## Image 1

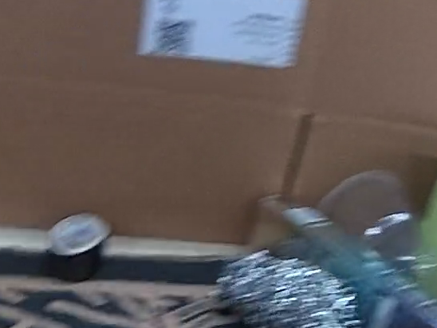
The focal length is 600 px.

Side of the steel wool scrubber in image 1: right.
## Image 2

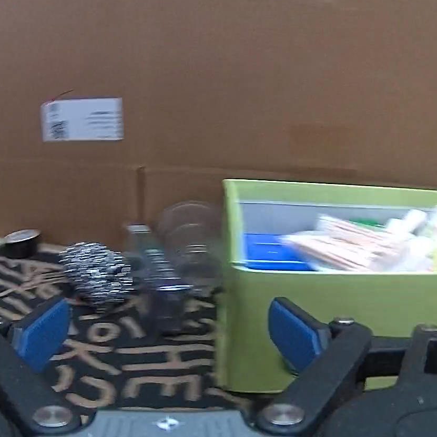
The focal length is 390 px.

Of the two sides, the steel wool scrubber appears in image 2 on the left.
